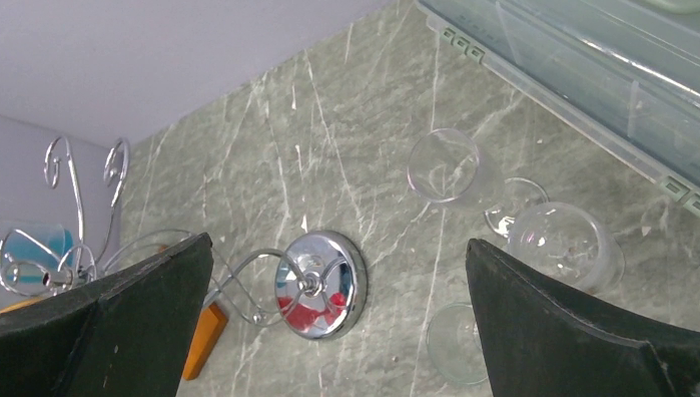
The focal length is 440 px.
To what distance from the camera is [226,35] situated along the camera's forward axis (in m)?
0.664

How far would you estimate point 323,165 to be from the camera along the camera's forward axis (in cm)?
63.7

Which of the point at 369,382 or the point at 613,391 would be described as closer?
the point at 613,391

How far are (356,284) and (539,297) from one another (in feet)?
1.547

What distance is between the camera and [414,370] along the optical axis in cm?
50.7

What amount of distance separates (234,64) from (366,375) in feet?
1.741

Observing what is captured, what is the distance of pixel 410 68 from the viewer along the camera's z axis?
1.910ft

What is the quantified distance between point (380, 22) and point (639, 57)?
0.435 m

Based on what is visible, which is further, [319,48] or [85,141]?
[85,141]

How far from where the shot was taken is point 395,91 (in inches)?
23.22

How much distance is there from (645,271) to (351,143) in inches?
14.87

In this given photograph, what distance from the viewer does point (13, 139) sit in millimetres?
827

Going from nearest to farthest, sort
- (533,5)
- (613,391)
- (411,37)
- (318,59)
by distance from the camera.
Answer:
(613,391) → (533,5) → (411,37) → (318,59)

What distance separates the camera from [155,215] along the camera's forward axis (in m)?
0.860

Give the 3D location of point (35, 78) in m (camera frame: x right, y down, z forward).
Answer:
(-0.527, -0.201, 0.721)

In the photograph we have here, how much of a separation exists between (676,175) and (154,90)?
0.777 metres

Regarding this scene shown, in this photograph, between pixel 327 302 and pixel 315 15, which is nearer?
pixel 327 302

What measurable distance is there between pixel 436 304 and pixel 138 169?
28.19 inches

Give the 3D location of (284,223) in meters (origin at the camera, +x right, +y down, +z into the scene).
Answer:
(-0.099, 0.037, 0.661)

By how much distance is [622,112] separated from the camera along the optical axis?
11.54 inches

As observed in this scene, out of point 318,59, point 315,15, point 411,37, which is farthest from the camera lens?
point 318,59

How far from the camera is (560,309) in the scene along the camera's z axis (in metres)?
0.084

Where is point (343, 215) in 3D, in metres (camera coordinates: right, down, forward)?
(-0.008, 0.023, 0.601)
